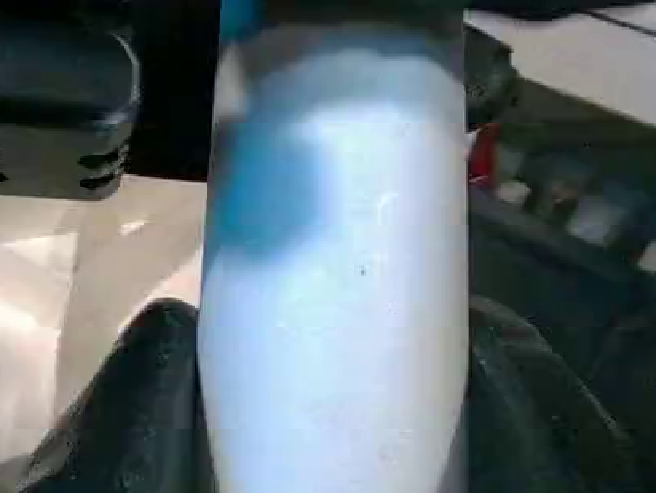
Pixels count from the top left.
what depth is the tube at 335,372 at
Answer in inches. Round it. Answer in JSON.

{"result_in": 3}

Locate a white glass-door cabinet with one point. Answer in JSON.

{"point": null}

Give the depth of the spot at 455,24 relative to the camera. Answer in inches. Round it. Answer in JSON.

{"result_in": 4}

